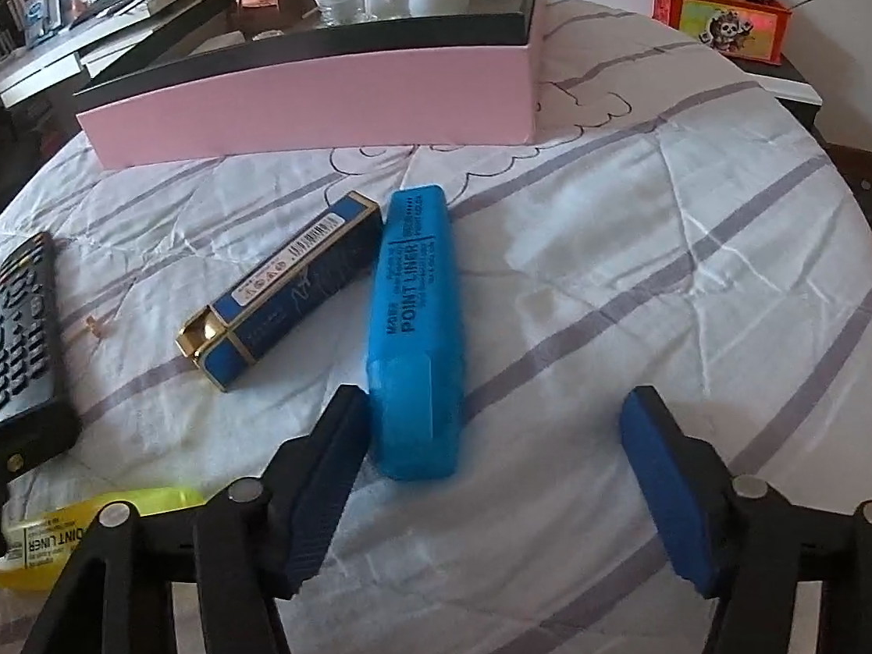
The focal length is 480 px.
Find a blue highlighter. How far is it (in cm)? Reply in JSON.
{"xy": [418, 325], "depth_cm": 11.8}
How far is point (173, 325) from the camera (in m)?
0.144
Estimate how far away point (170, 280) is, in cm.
15.9
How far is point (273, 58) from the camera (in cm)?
18.0
